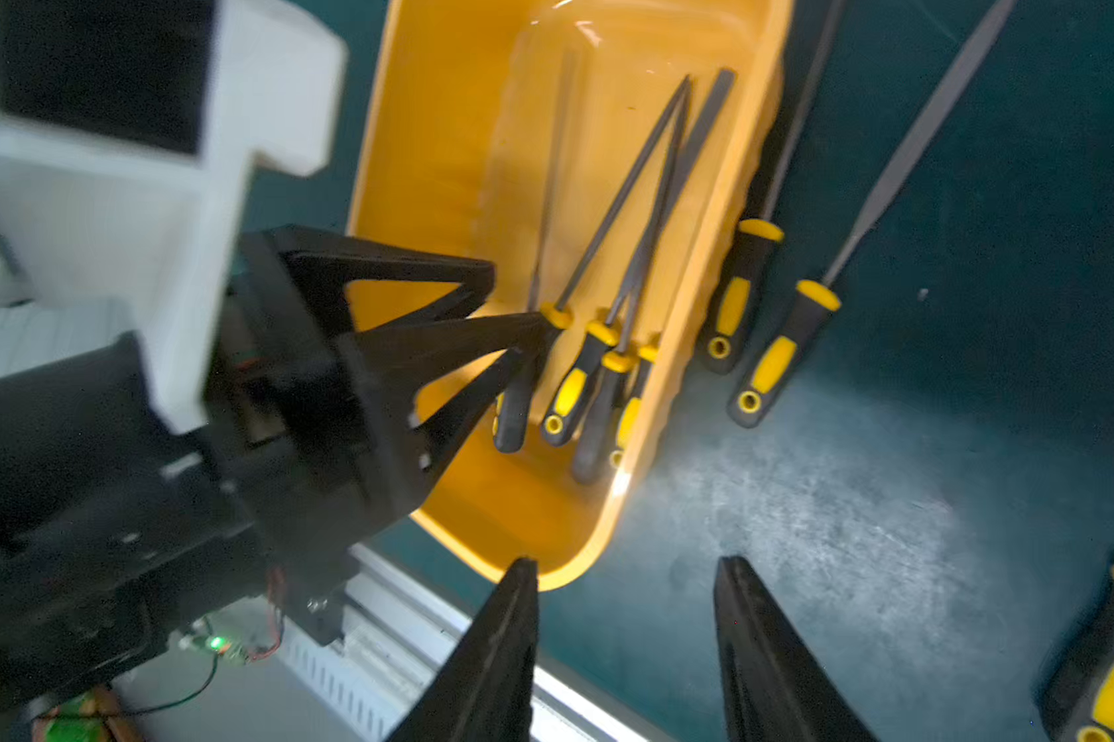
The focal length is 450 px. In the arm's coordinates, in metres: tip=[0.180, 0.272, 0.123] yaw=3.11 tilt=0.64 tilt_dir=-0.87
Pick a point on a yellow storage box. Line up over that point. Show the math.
Yellow storage box: at (659, 14)
Where the gripper would land: (723, 462)
Gap right in the image ≈ -0.031 m
Gap up in the image ≈ 0.193 m
Image right, in the arm's axes = (cos(yaw), sin(yaw)) = (cos(3.11), sin(3.11)) = (-1.000, 0.032)
Image up, in the arm's axes = (-sin(yaw), cos(yaw)) = (-0.032, -1.000)
Move = gap right × image right + gap up × image up = -0.031 × (-1.000, 0.032) + 0.193 × (-0.032, -1.000) = (0.025, -0.194) m
New position = tip + move = (0.180, 0.272) + (0.025, -0.194) = (0.205, 0.078) m
Length of the move = √(0.025² + (-0.194)²) = 0.196 m
Lined up already (within 0.02 m)? 0.196 ≥ 0.02, so no
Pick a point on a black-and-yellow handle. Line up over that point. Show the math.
Black-and-yellow handle: at (813, 307)
Where the gripper would land: (723, 462)
Gap right in the image ≈ 0.036 m
Gap up in the image ≈ 0.064 m
Image right, in the arm's axes = (cos(yaw), sin(yaw)) = (cos(3.11), sin(3.11)) = (-1.000, 0.032)
Image up, in the arm's axes = (-sin(yaw), cos(yaw)) = (-0.032, -1.000)
Move = gap right × image right + gap up × image up = 0.036 × (-1.000, 0.032) + 0.064 × (-0.032, -1.000) = (-0.038, -0.063) m
New position = tip + move = (0.180, 0.272) + (-0.038, -0.063) = (0.142, 0.209) m
Length of the move = √((-0.038)² + (-0.063)²) = 0.074 m
Lined up already (within 0.02 m)? 0.074 ≥ 0.02, so no
